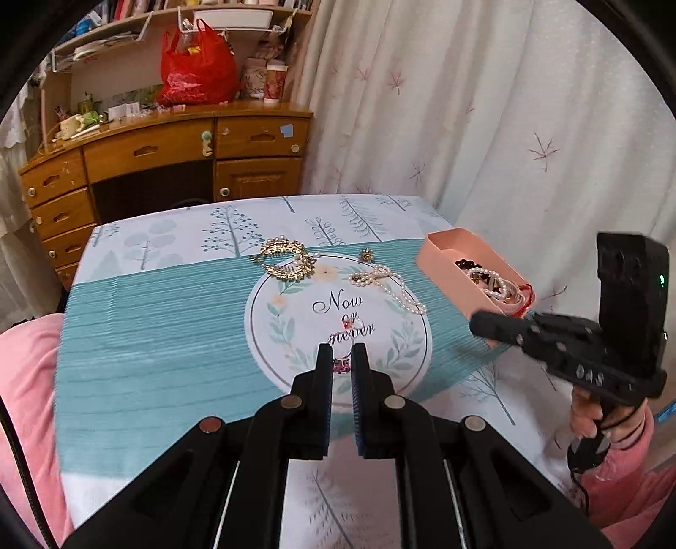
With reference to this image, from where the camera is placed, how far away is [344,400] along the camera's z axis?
214mm

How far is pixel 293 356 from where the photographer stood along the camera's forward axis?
234 millimetres

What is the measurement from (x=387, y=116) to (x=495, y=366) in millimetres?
630

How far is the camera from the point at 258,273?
0.971ft

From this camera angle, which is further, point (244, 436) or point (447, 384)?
point (447, 384)

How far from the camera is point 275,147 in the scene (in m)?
0.830

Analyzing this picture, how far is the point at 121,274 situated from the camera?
0.795 feet

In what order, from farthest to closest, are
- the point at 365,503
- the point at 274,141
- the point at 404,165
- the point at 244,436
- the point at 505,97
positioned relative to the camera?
the point at 274,141
the point at 404,165
the point at 505,97
the point at 365,503
the point at 244,436

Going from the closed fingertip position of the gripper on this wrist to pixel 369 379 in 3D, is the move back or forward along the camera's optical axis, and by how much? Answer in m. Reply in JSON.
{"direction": "back", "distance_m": 0.039}

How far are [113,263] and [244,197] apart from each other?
0.745 metres

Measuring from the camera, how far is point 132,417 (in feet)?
0.489

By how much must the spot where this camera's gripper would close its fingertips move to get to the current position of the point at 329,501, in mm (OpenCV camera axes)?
(-5, 130, 18)

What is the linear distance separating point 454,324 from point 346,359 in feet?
0.509

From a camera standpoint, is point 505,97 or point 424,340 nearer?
point 424,340

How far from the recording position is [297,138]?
841 mm

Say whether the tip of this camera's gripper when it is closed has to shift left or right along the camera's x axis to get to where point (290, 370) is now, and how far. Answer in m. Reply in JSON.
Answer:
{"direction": "left", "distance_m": 0.041}

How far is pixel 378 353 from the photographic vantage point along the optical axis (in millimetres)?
255

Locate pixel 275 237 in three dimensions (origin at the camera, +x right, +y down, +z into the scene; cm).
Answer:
(-8.4, -6.7, 34.6)

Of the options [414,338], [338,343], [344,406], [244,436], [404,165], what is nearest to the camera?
[244,436]

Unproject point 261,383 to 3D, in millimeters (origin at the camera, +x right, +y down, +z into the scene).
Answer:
(-65, 84, 208)

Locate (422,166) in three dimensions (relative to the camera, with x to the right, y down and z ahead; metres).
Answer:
(0.210, -0.295, 0.569)

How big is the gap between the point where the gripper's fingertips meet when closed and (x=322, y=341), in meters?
0.124

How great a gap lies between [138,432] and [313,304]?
22.1 cm

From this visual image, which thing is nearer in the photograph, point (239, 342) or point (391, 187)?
point (239, 342)

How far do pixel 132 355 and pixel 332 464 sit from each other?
20.6cm

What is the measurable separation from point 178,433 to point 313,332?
0.161 m

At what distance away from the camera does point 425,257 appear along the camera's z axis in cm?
35.5
